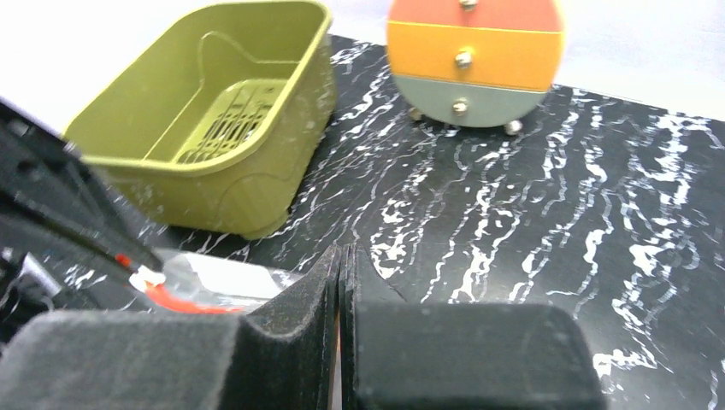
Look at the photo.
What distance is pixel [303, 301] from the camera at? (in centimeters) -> About 8.9 cm
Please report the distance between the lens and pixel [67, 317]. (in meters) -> About 0.034 m
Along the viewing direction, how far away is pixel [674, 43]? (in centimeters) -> About 52.2 cm
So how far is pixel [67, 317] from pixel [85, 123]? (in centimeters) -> About 56.0 cm
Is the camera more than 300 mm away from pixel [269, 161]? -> Yes
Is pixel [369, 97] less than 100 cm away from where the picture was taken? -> Yes
